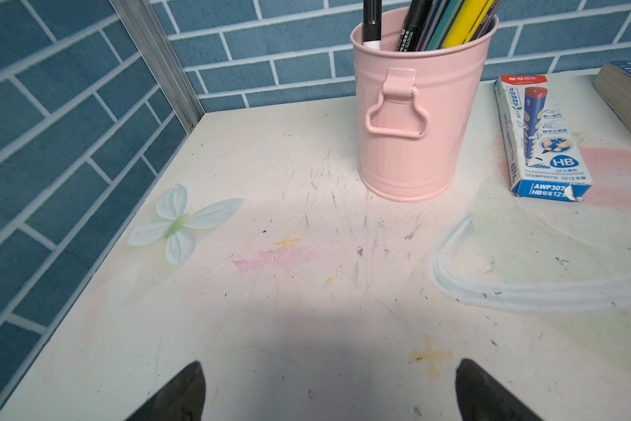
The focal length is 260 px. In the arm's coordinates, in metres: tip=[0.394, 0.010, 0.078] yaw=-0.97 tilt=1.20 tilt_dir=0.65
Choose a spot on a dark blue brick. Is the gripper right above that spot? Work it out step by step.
Dark blue brick: at (61, 279)
Going straight down, the gripper lands at: (345, 401)
Gap right in the image: about -0.304 m
Gap up in the image: about 0.112 m
Image right, in the arm's axes = (cos(yaw), sin(yaw)) = (cos(-0.97), sin(-0.97)) = (0.565, -0.825)
Image up, in the arm's axes = (-sin(yaw), cos(yaw)) = (0.825, 0.565)
Move = gap right * image right + gap up * image up = -0.304 * (0.565, -0.825) + 0.112 * (0.825, 0.565) = (-0.079, 0.314) m
Target = tip + move = (0.394, 0.010) + (-0.079, 0.314) = (0.315, 0.324) m
Length of the move = sqrt((-0.079)^2 + 0.314^2) = 0.324 m
Lined up (within 0.02 m)? 0.324 >= 0.02, so no
